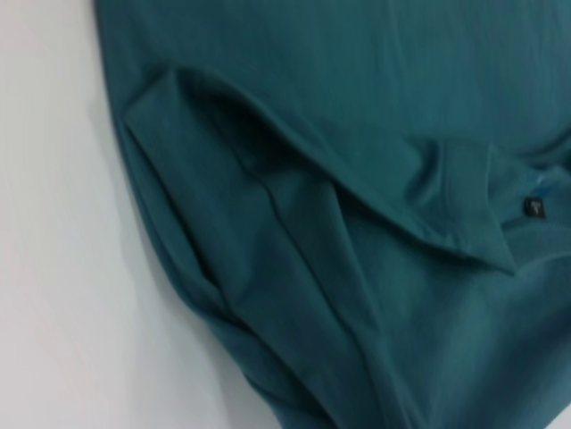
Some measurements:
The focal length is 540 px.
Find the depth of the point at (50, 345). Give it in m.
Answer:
About 0.181 m.
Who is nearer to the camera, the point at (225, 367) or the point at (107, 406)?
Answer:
The point at (107, 406) is the nearer one.
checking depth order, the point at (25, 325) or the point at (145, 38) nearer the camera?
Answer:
The point at (25, 325), it seems.
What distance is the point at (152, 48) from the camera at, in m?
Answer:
Its depth is about 0.221 m.
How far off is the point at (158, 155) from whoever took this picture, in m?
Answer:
Its depth is about 0.212 m.
